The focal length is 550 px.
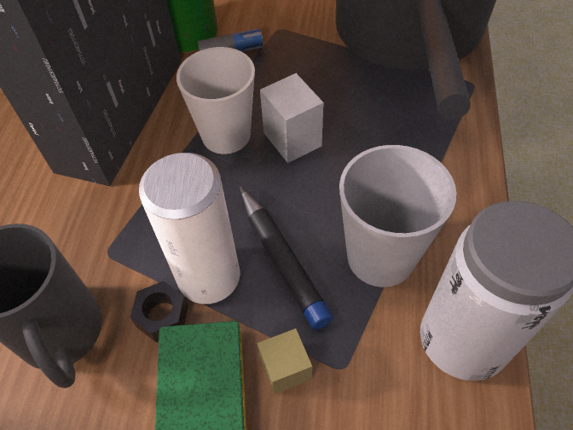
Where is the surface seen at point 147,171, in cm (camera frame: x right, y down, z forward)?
(-9.0, -2.8, 34.9)

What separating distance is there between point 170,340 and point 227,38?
34.5 cm

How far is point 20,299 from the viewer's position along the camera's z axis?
0.428 meters

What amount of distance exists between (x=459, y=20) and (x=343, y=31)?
12.4 cm

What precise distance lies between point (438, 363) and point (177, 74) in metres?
0.317

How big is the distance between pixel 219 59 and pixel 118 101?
101 millimetres

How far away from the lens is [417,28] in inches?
21.24

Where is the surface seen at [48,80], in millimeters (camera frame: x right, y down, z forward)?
(-181, -102, 403)

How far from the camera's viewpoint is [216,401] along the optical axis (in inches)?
14.76

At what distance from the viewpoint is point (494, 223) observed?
310mm

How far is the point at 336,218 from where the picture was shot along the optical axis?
1.587 ft

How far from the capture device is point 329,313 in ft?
1.368

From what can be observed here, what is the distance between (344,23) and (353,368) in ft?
1.212

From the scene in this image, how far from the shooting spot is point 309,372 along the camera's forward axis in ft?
1.277

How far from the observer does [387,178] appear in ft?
1.392

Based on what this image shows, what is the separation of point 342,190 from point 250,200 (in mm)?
121

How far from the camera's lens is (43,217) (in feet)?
1.622

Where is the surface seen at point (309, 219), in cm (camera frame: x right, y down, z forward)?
(2.1, 0.4, 48.4)
